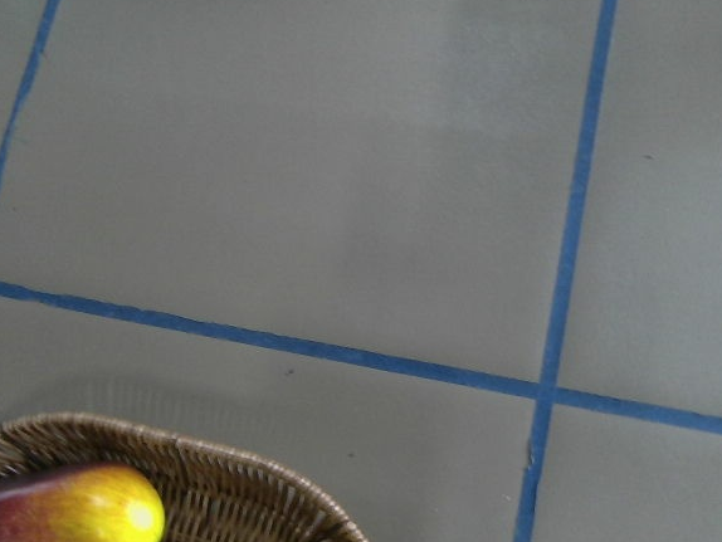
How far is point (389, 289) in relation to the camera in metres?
0.37

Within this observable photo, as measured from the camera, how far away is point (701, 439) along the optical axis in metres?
0.33

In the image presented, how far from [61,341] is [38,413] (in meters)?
0.05

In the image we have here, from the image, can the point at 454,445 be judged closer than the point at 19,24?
Yes

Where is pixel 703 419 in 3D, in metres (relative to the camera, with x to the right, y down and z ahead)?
(0.203, 0.088, 0.336)

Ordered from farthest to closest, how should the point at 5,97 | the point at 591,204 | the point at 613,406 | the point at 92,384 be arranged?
the point at 5,97 → the point at 92,384 → the point at 591,204 → the point at 613,406

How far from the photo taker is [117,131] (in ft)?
1.38

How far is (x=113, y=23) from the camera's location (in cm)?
43.7

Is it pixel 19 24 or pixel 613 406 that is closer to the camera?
pixel 613 406

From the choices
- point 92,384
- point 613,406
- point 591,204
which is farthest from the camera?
point 92,384

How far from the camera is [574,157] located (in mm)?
373

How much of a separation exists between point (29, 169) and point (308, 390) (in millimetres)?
259

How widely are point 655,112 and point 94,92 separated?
0.39m

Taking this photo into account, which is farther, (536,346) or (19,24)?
(19,24)

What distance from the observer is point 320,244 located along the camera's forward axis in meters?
0.39

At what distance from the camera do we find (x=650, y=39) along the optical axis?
379 millimetres

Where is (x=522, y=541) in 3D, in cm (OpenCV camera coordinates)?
(9.6, 16.0, 33.8)

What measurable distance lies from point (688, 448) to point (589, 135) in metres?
0.20

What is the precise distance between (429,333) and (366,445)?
8.0 centimetres

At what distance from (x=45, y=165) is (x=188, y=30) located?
14.0 cm

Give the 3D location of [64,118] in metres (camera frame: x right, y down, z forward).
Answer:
(-0.214, -0.110, 0.429)

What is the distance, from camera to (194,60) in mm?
423

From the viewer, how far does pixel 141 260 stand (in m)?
0.40
